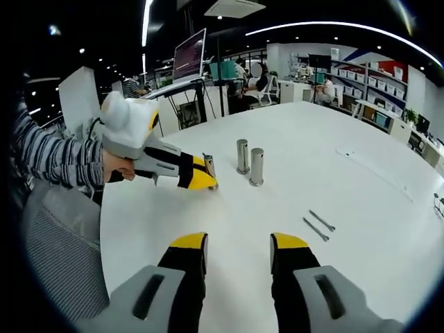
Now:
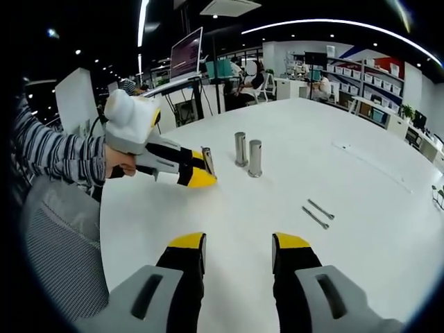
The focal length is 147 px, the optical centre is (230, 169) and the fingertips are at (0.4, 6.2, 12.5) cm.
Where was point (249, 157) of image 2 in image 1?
[251, 165]
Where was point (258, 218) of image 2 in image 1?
[258, 227]
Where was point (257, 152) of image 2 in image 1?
[258, 161]
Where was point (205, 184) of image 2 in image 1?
[206, 188]
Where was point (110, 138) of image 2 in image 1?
[107, 142]
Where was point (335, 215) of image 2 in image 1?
[336, 227]
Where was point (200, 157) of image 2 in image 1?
[202, 164]
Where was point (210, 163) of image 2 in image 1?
[212, 170]
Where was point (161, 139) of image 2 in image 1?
[161, 143]
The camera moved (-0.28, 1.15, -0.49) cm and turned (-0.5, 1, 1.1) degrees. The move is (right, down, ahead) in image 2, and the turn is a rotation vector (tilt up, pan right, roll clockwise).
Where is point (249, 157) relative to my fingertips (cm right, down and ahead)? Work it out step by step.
In image 1: (251, 165)
Lens distortion: small
With the camera's turn undone = (251, 165) rotated by (0.5, -1, -1.1) degrees = (248, 163)
Parallax in y = 163 - 157 = 6 px, too small to triangulate
Depth by eye ~ 24.8 cm
Right of the camera = (x - centre x) * depth / focal length = (249 - 230) * 24.8 / 147 = 3.2 cm
Down from the camera = (y - centre y) * depth / focal length = (157 - 169) * 24.8 / 147 = -2.0 cm
From the fingertips = (right, down, depth) - fingertips = (3.2, -2.0, 24.8) - (0.4, 6.2, 12.5) = (2.8, -8.2, 12.3) cm
If I closed now, would that point be between the fingertips? no
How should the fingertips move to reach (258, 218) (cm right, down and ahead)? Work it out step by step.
In image 1: (258, 227)
Lens distortion: small
With the camera's turn undone = (258, 227) rotated by (0.5, -1, -1.1) degrees = (256, 225)
Parallax in y = 225 - 218 = 7 px, too small to triangulate
Depth by eye ~ 19.1 cm
Right of the camera ~ 3.8 cm
Down from the camera ~ 6.8 cm
From the fingertips = (right, down, depth) - fingertips = (3.8, 6.8, 19.1) - (0.4, 6.2, 12.5) = (3.4, 0.6, 6.6) cm
If I closed now, would that point be between the fingertips? no
